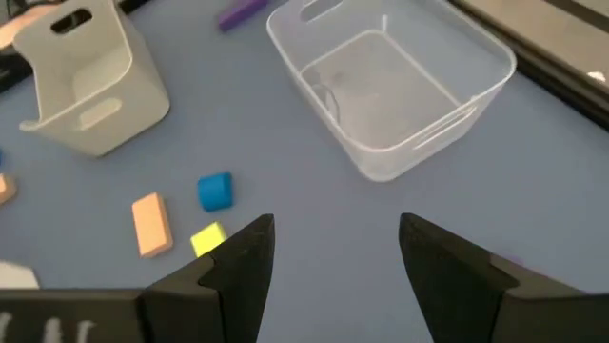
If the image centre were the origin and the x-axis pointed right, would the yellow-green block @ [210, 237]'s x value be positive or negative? negative
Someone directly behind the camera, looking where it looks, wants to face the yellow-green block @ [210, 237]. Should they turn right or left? left
